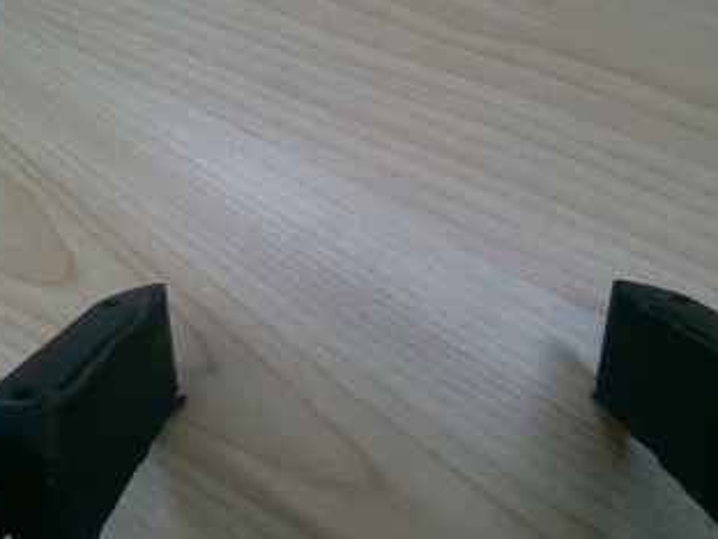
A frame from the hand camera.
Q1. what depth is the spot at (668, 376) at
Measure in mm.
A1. 75 mm

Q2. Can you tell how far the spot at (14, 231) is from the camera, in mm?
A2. 115 mm

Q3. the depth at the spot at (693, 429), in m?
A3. 0.071 m

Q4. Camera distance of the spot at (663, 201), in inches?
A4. 5.0 in

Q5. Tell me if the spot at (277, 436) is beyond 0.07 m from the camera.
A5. yes

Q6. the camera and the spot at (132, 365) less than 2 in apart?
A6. no

